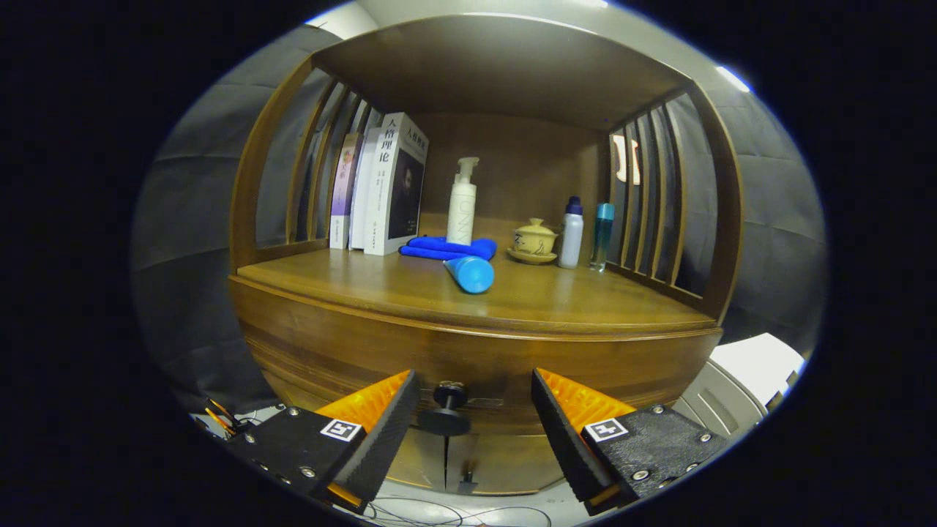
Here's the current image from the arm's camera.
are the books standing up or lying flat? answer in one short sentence the books are standing upright.
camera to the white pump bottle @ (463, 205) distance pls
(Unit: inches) 14.9
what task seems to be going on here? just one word tidying
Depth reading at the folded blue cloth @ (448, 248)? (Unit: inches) 13.9
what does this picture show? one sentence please a two-jawed gripper in front of a wooden cabinet whose shelf holds books, a few bottles, a lidded cup, a blue cloth and a blue tube.
